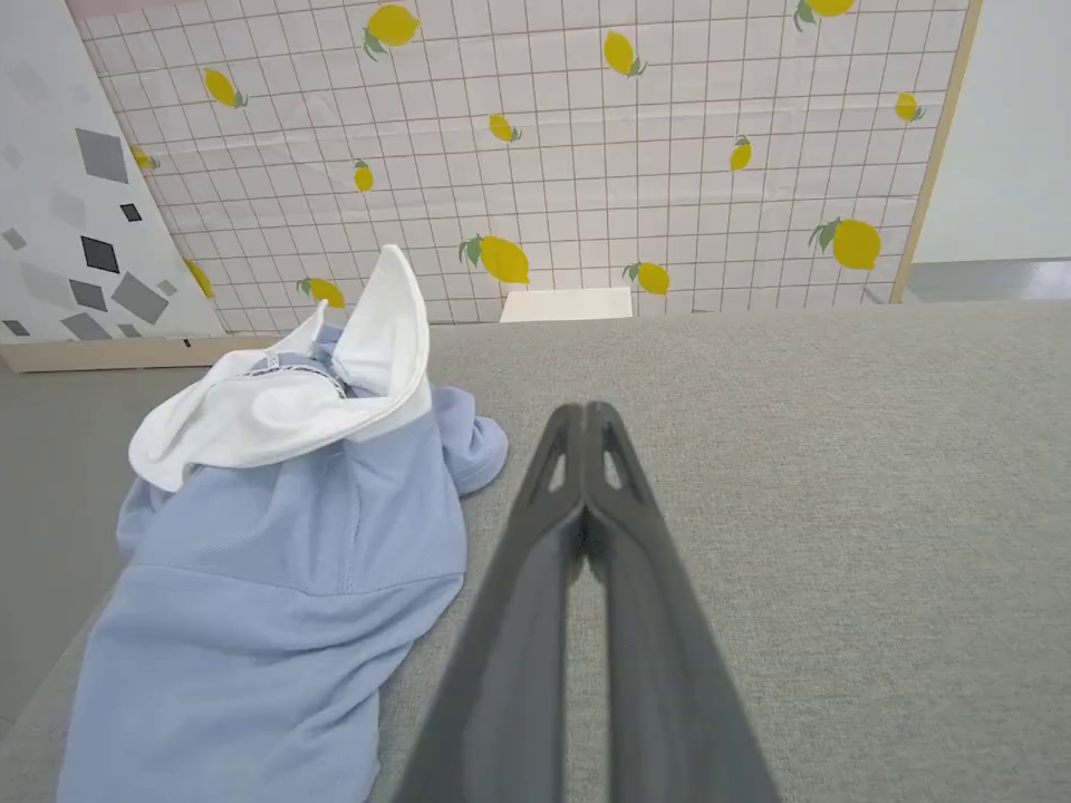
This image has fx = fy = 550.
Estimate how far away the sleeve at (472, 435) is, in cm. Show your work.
Real size ≈ 5.6 cm
Edges: (462, 391), (484, 487)
Apparent size = √((484 − 462)² + (487 − 391)²) = 98 px
Depth = focal length × real size ÷ apparent size = 550 × 5.6 ÷ 98 = 31.4 cm
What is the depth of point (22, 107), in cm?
82.5
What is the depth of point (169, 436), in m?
0.300
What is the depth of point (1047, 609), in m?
0.218
